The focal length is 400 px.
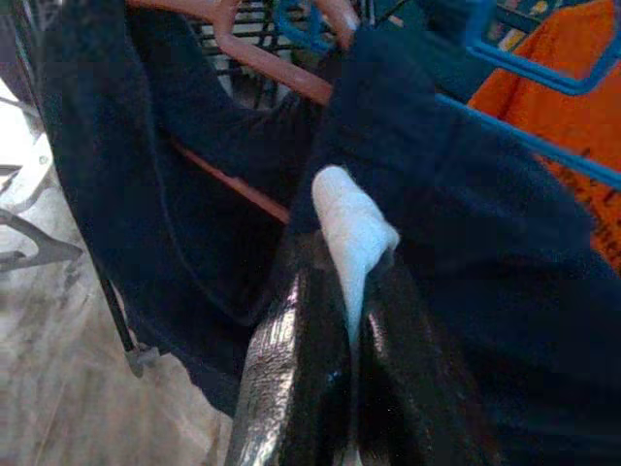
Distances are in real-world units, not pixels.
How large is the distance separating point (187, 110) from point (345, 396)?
0.168 metres

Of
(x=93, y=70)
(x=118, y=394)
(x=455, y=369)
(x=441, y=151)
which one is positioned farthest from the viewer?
(x=118, y=394)

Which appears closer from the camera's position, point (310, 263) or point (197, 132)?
point (310, 263)

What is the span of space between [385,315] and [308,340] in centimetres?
1.3

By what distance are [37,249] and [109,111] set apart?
955 millimetres

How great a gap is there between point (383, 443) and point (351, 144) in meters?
0.082

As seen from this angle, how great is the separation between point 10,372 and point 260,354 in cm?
95.2

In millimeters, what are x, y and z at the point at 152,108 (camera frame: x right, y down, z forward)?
(-78, -60, 189)

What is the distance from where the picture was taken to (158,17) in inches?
7.04

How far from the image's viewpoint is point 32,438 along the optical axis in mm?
697

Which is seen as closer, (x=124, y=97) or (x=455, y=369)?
(x=455, y=369)

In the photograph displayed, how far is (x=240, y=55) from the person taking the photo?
0.167 m

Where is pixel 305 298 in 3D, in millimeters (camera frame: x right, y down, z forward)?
(-2, 11, 65)

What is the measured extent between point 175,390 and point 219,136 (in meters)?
0.725

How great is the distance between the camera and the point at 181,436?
72.8 cm

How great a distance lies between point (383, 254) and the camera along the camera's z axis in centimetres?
7.3

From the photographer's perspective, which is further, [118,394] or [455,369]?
[118,394]

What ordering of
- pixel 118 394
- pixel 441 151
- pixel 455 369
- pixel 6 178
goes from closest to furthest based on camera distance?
pixel 455 369
pixel 441 151
pixel 118 394
pixel 6 178

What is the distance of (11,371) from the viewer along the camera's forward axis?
770 mm

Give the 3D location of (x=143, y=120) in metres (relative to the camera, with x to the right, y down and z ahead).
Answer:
(-0.083, -0.054, 0.189)

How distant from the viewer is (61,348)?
2.660 feet

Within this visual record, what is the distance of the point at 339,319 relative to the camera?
6.5 cm

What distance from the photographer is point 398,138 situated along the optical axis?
0.110 meters
